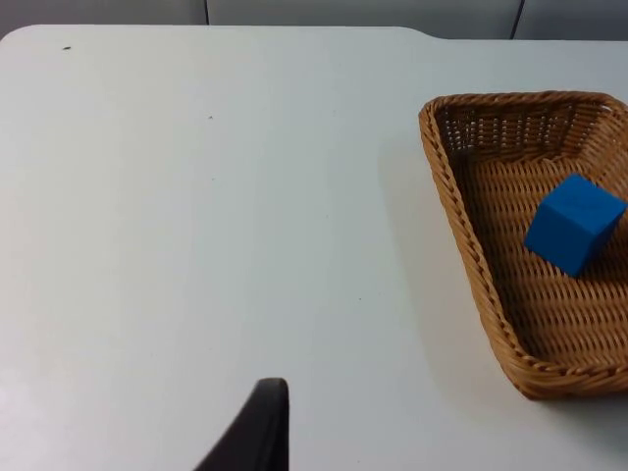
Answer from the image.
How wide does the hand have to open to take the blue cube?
0.056 m.
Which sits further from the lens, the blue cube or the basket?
The basket.
